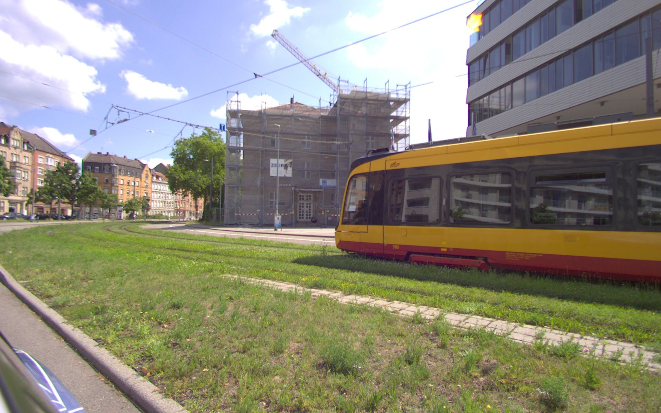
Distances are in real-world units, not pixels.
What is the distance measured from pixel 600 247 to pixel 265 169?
112ft

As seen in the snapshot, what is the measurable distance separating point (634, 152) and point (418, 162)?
4420mm

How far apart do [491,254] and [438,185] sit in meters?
3.79

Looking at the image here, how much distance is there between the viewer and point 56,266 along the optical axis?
9.32 metres

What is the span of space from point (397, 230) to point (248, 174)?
105 feet

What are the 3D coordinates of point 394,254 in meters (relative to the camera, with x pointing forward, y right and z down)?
(9.97, 1.82, 1.33)

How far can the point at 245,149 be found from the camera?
3816 cm

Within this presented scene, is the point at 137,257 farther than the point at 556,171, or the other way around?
the point at 137,257

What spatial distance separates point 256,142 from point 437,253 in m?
33.7

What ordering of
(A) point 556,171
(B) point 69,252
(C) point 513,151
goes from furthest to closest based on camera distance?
(B) point 69,252, (C) point 513,151, (A) point 556,171

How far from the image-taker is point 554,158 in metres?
7.60

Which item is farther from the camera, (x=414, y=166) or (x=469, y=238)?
(x=414, y=166)

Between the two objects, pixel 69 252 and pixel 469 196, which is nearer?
pixel 469 196

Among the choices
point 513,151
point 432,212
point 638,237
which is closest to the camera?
point 638,237

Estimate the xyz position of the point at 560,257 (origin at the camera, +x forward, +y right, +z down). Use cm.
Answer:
(741, 480, 103)

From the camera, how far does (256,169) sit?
38378 mm

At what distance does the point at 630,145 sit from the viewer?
6838mm

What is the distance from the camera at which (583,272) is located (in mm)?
7190

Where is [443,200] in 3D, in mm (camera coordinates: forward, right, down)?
(11530, 3676, -202)

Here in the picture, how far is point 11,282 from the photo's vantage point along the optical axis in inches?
281

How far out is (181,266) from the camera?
907 cm

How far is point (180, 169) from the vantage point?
60.4 meters

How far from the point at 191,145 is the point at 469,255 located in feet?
203
